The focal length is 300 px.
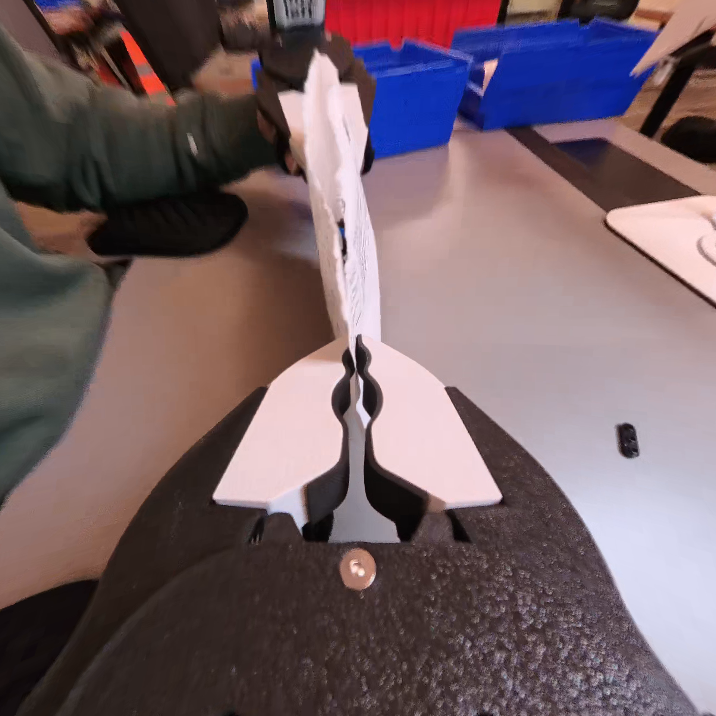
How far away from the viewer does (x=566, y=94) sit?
1.642ft

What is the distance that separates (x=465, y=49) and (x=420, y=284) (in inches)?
24.37

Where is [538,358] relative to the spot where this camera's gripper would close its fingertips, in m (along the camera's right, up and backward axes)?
(0.143, -0.009, -0.093)

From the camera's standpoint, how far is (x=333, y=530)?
17.2 centimetres

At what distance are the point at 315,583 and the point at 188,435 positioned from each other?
200mm

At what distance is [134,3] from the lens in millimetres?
737

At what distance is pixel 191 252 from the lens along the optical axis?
33.8cm

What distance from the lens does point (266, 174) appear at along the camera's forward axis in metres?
0.47

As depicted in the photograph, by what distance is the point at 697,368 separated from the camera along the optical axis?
22.5cm

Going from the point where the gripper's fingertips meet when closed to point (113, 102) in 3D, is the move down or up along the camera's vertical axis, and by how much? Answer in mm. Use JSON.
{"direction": "up", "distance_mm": 265}

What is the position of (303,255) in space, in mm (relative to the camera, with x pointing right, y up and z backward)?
(-61, 114, -335)

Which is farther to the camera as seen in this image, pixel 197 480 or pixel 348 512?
pixel 348 512

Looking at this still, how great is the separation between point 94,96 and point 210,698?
49.7cm

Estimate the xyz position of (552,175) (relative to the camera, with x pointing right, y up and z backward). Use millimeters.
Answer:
(272, 256, -421)

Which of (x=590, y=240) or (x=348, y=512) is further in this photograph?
(x=590, y=240)

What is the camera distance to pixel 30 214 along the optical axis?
42.7 centimetres

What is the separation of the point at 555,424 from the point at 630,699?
19.5 centimetres

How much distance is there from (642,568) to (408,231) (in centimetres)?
33.5

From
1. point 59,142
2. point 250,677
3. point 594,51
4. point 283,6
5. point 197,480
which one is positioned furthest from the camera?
point 594,51

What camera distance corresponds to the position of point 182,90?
2.760 feet

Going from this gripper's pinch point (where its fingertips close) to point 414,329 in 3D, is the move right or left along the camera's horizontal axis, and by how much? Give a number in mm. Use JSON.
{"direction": "right", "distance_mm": 49}

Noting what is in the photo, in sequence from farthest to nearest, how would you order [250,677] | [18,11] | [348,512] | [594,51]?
[18,11], [594,51], [348,512], [250,677]

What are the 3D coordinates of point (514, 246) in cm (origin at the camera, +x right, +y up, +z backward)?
(17.0, 12.1, -32.7)

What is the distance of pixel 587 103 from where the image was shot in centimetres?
51.7

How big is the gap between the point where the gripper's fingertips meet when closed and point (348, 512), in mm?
105

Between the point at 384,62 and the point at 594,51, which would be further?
the point at 384,62

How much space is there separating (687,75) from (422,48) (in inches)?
84.66
